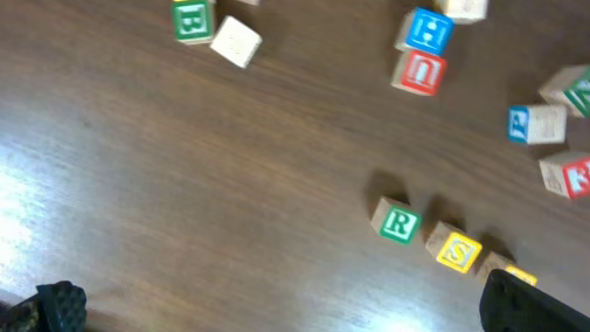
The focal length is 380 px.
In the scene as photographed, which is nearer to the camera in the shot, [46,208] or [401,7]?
[401,7]

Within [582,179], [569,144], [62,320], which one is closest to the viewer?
[62,320]

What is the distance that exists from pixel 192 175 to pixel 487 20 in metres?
0.300

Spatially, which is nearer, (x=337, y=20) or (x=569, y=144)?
(x=337, y=20)

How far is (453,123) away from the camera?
1.160 feet

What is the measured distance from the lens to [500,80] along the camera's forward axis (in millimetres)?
347

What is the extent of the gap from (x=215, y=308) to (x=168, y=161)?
0.522 feet

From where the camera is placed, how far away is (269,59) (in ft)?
1.120

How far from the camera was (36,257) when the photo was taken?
1.236 feet

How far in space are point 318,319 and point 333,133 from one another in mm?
192

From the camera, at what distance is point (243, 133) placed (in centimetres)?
35.4

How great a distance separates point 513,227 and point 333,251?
0.173m

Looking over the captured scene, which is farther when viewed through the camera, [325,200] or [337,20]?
[325,200]

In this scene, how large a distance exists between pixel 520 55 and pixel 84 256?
1.501ft

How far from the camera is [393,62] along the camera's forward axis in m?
0.343

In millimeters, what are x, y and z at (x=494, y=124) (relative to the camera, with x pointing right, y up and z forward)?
(181, 38, 354)

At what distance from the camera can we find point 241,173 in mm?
362

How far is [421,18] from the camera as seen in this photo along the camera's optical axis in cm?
30.8

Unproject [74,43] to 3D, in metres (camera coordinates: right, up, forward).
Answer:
(-0.204, 0.113, 0.337)

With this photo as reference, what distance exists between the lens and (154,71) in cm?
34.2

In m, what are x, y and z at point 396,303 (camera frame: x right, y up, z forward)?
(0.102, -0.139, 0.388)

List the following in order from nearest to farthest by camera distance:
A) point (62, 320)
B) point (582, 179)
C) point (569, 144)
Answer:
1. point (62, 320)
2. point (582, 179)
3. point (569, 144)

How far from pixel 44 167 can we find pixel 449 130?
1.277 ft
